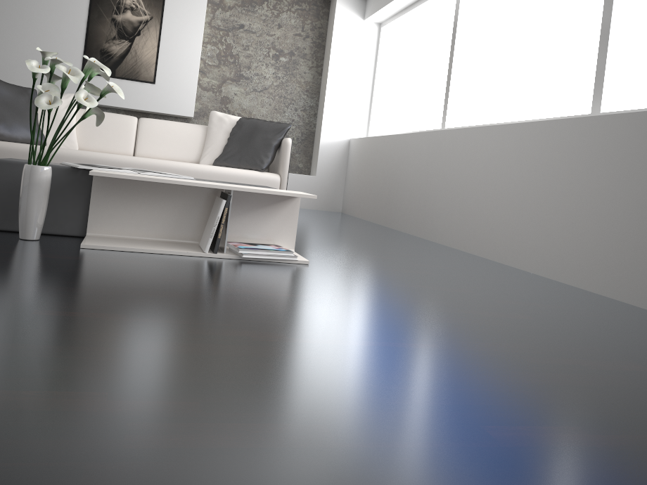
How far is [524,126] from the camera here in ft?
12.0

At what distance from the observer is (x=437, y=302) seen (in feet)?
7.48

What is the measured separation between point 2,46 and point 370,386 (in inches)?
248

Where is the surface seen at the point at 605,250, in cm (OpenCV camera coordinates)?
(134, 4, 294)

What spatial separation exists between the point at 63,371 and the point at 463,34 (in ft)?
15.5

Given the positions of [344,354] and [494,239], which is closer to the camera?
[344,354]

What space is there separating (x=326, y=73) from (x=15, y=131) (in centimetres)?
374

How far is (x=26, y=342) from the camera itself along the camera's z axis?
4.27 feet

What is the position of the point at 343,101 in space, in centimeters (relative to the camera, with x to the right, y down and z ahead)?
(23, -164, 707)

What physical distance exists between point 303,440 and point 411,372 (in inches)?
18.3

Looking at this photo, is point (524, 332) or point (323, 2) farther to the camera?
point (323, 2)

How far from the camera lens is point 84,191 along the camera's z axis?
9.24 ft

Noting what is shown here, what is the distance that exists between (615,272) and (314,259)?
1.40 metres

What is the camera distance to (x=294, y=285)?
2.29 m

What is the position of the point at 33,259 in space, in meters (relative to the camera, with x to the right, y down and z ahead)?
(-1.01, 0.05, 2.20)

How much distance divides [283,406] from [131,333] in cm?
50

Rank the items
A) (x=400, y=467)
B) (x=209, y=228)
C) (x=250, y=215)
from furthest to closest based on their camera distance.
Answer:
1. (x=250, y=215)
2. (x=209, y=228)
3. (x=400, y=467)

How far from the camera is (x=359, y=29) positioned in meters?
7.00

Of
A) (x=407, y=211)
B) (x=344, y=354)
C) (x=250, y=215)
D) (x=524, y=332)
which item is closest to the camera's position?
(x=344, y=354)

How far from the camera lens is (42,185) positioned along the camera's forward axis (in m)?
2.56

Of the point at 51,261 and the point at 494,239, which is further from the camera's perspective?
the point at 494,239

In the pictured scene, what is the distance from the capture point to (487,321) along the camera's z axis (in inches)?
80.6

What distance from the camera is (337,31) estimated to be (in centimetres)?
694
